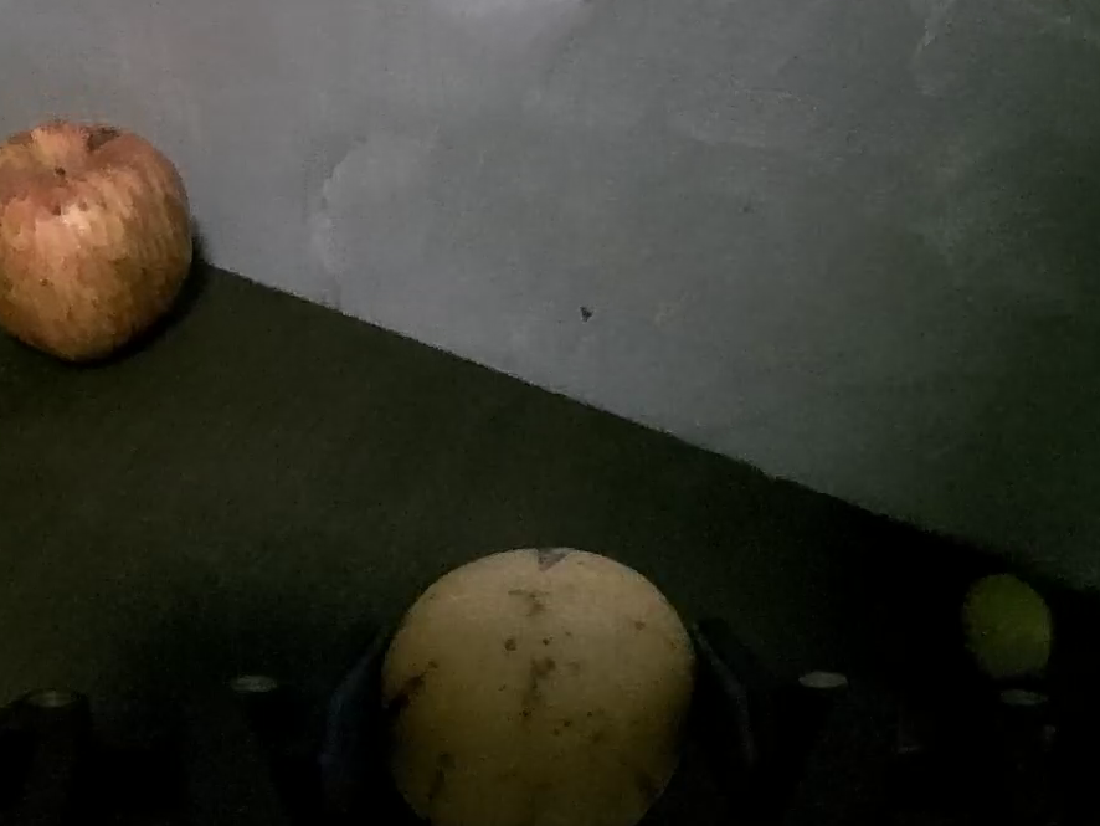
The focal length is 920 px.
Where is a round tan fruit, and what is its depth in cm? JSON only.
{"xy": [538, 683], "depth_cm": 12.4}
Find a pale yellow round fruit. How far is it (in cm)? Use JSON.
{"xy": [1007, 621], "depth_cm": 19.8}
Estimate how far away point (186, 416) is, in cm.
22.6
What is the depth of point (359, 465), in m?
0.225
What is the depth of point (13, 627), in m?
0.175
